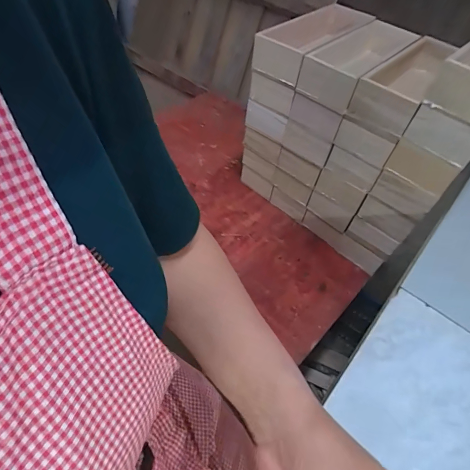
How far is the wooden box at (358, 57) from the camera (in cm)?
62.8
